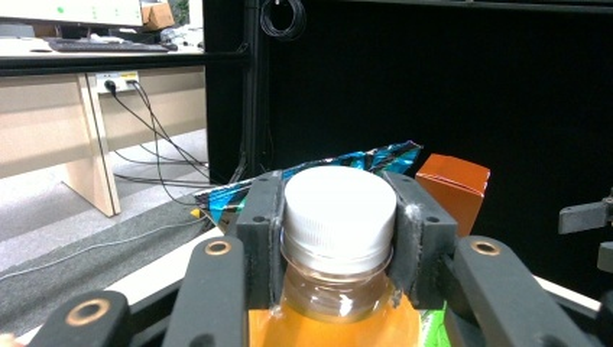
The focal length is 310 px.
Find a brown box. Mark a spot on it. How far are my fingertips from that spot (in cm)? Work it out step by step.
Where the fingertips would meet: pixel (335, 191), depth ~ 11.2 cm
Brown box: pixel (158, 19), depth ~ 168.5 cm
Forward = object depth - fingertip depth = 168.5 - 11.2 = 157.3 cm
Right of the fingertips ~ -80.6 cm
Down from the fingertips ~ -83.8 cm
Total distance = sqrt(forward**2 + right**2 + down**2) = sqrt(157.3**2 + (-80.6)**2 + (-83.8)**2) = 195.6 cm
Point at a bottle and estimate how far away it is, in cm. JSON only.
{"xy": [334, 311], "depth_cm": 7.8}
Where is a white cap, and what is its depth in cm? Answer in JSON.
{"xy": [343, 242], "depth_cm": 7.2}
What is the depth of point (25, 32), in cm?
147.2
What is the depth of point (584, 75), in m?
0.827
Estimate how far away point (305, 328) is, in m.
0.079
